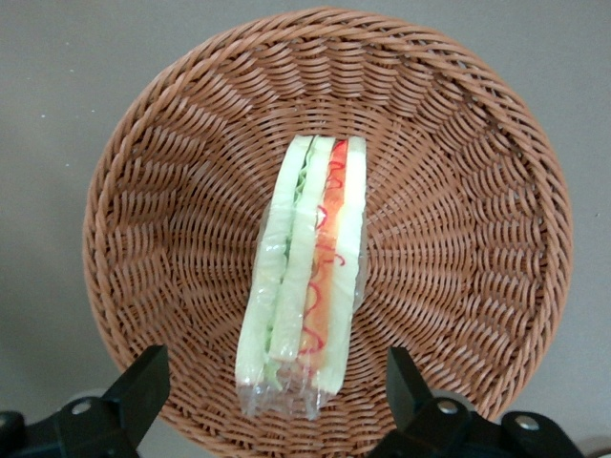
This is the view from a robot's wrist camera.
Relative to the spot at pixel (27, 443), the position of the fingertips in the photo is higher.
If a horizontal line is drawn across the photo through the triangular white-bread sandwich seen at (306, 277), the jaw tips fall below it.
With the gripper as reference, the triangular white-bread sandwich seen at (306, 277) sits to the right.
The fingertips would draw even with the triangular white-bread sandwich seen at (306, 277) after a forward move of 1.7 centimetres.
